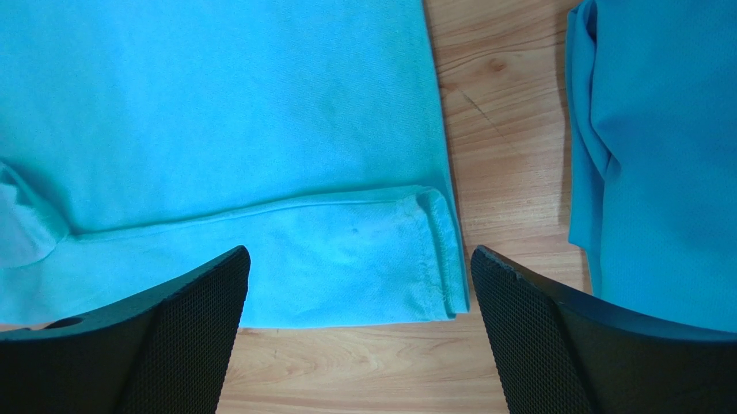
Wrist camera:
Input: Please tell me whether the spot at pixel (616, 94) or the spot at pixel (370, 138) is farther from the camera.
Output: The spot at pixel (370, 138).
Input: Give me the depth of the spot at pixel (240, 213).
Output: Approx. 29.8 cm.
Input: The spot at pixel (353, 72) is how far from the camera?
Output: Approx. 24.0 cm.
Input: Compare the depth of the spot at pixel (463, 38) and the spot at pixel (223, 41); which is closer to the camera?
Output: The spot at pixel (463, 38).
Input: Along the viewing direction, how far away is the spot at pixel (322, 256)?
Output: Approx. 28.7 cm.
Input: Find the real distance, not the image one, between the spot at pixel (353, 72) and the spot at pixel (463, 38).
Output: Approx. 7.0 cm.
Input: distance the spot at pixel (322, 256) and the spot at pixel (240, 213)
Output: Approx. 7.6 cm.
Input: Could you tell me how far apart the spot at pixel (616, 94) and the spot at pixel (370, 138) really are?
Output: Approx. 13.8 cm.
